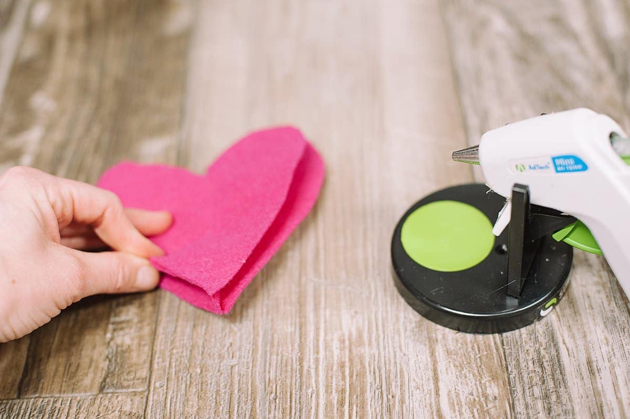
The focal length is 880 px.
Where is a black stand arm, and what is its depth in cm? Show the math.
Location: (528, 235)
Edges: (513, 295), (528, 187)
Span in the image = sqrt((528 - 513)^2 + (295 - 187)^2) = 109 px
Real span: about 5.1 cm
Distance = focal length * real span / span in the image = 880 * 5.1 / 109 = 41.2 cm
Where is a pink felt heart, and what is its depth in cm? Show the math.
Location: (224, 212)
Edges: (151, 259), (319, 157)
Span in the image = sqrt((319 - 151)^2 + (259 - 157)^2) = 197 px
Real span: about 11.0 cm
Distance = focal length * real span / span in the image = 880 * 11.0 / 197 = 49.1 cm
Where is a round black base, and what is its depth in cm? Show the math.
Location: (483, 279)
Edges: (394, 265), (565, 287)
Span in the image = sqrt((565 - 394)^2 + (287 - 265)^2) = 172 px
Real span: about 8.6 cm
Distance = focal length * real span / span in the image = 880 * 8.6 / 172 = 44.0 cm
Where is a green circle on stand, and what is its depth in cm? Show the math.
Location: (447, 236)
Edges: (400, 234), (494, 237)
Span in the image = sqrt((494 - 400)^2 + (237 - 234)^2) = 94 px
Real span: about 4.9 cm
Distance = focal length * real span / span in the image = 880 * 4.9 / 94 = 45.9 cm
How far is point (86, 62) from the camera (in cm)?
60.9
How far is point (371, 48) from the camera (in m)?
0.597
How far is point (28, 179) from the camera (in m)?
0.433
